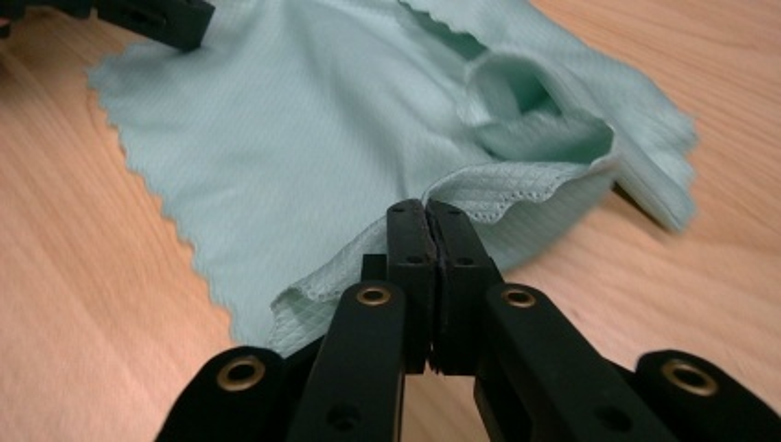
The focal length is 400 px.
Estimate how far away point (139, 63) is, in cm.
18.4
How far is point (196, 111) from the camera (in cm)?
16.9
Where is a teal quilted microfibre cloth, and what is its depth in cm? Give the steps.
Pixel: (345, 105)
Endpoints: (164, 205), (617, 62)
Apparent size = sqrt((617 - 164)^2 + (205 - 62)^2) = 475 px
Real size: about 18.1 cm
Distance = focal length * real size / apparent size = 400 * 18.1 / 475 = 15.2 cm
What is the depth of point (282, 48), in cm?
18.8
